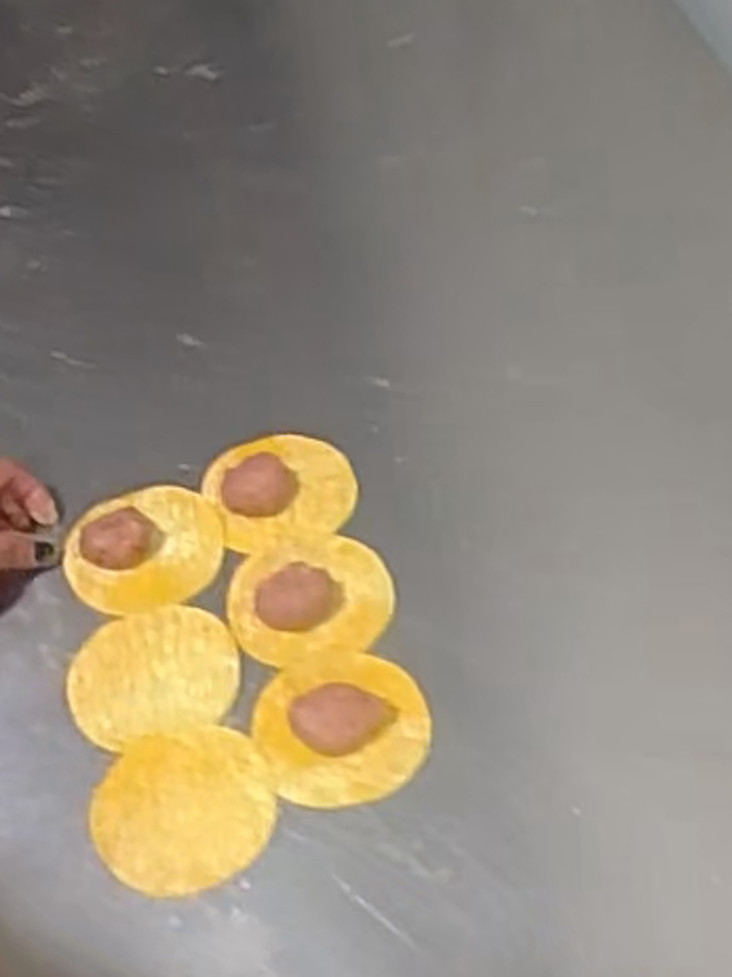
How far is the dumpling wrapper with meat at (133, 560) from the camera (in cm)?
65.9
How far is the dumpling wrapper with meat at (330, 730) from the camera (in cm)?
59.3
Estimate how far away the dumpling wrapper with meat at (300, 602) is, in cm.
63.4
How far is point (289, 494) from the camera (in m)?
0.68
